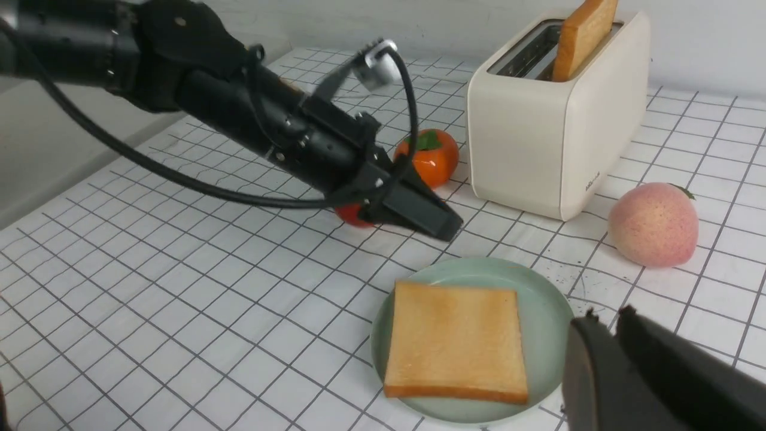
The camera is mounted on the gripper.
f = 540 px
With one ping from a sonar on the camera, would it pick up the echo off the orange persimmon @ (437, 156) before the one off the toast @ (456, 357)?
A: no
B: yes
A: no
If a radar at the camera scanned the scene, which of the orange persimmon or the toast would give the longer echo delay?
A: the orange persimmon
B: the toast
A: the orange persimmon
